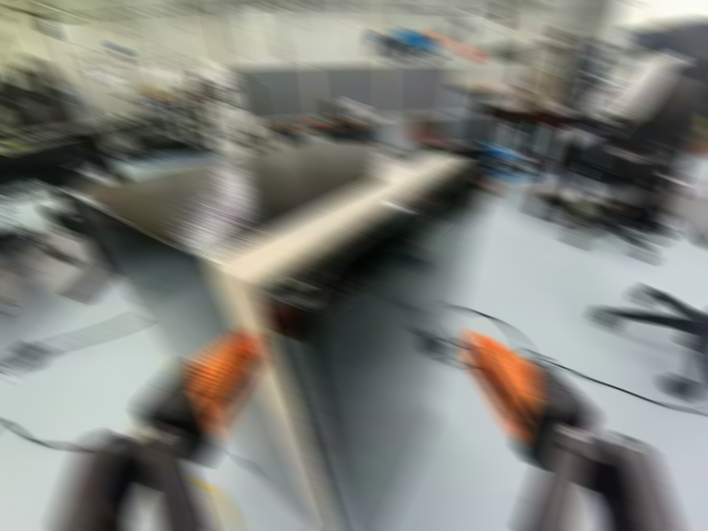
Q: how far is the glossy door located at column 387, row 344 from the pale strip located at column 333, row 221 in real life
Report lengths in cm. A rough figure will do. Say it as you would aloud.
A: Thirteen centimetres.
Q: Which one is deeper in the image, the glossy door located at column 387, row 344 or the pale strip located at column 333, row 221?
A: The glossy door.
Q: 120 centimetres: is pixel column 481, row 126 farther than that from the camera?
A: Yes.
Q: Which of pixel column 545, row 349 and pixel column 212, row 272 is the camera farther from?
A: Pixel column 545, row 349.
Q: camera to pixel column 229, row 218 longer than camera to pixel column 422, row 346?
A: No.
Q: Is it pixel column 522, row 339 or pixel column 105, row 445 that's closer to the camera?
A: Pixel column 105, row 445.
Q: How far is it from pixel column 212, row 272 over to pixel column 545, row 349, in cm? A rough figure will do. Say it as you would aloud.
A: One hundred thirty centimetres.
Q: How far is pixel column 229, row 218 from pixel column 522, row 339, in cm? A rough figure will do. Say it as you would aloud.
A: One hundred twenty-six centimetres.
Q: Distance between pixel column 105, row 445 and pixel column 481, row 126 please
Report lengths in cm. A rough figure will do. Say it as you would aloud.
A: Three hundred thirty-three centimetres.
